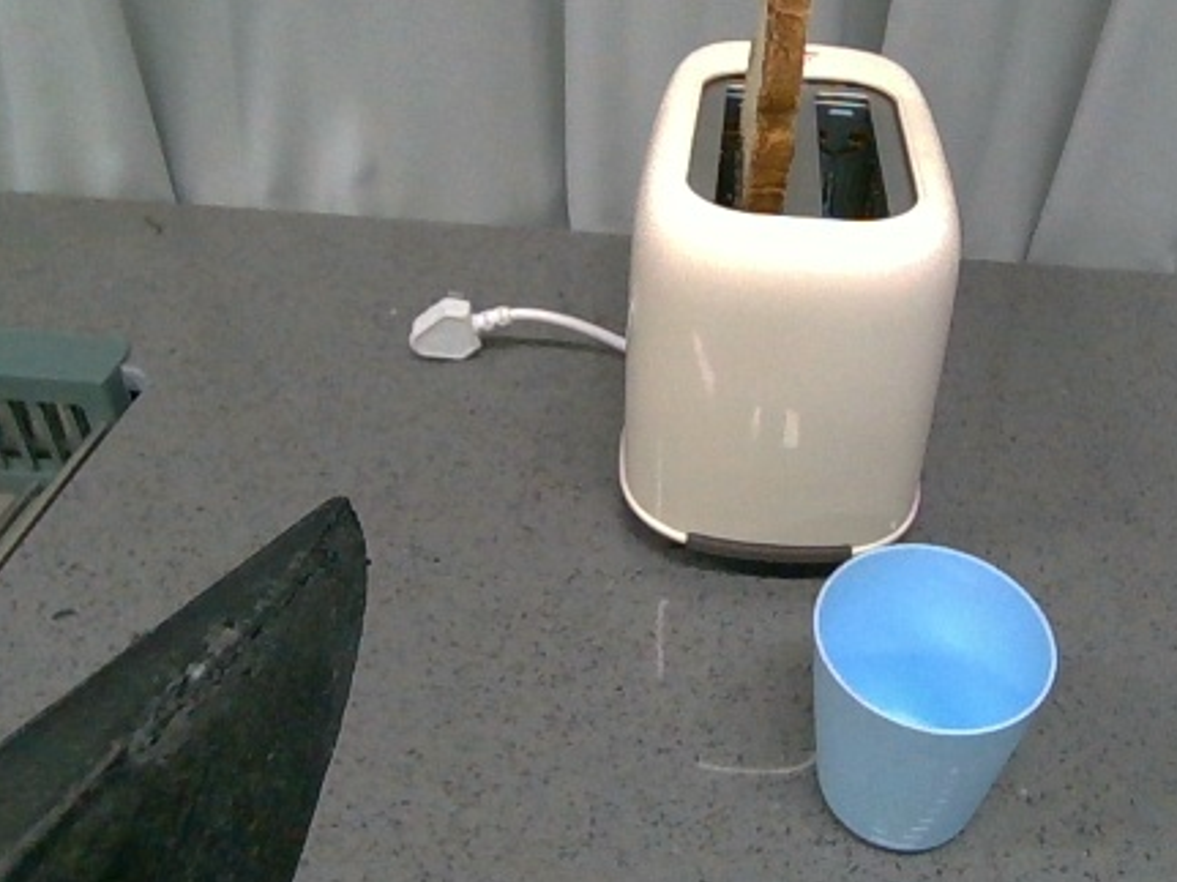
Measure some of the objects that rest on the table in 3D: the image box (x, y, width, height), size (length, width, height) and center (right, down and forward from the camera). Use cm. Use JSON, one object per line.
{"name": "light blue cup", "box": [814, 543, 243, 309], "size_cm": [7.8, 7.6, 8.4], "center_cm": [11.4, 9.5, 37.8]}

